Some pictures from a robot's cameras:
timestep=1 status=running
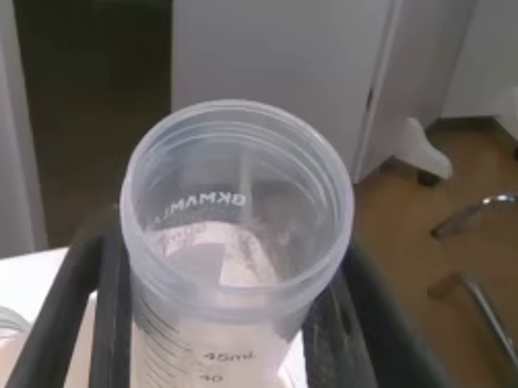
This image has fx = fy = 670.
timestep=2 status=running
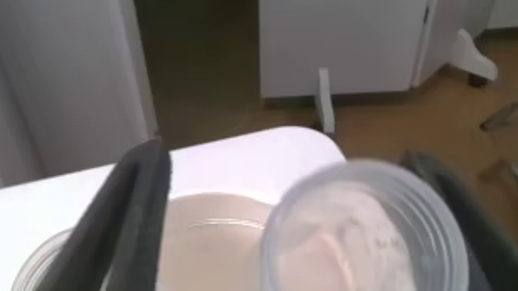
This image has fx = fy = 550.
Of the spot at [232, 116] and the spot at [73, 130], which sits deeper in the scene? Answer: spot at [232, 116]
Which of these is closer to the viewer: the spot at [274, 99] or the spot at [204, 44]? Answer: spot at [274, 99]
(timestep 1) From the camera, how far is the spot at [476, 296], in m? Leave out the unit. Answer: 1.17
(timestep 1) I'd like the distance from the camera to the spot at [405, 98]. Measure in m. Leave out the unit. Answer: 1.51
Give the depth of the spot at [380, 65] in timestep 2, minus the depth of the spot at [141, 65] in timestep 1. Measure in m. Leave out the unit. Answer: -0.65
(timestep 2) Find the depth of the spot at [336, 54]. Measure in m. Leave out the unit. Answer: 1.37
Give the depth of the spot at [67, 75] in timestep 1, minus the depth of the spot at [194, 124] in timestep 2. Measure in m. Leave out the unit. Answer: 0.49
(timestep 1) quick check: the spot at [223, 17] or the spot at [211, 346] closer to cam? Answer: spot at [211, 346]
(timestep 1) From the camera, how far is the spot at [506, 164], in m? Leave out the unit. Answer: 1.70
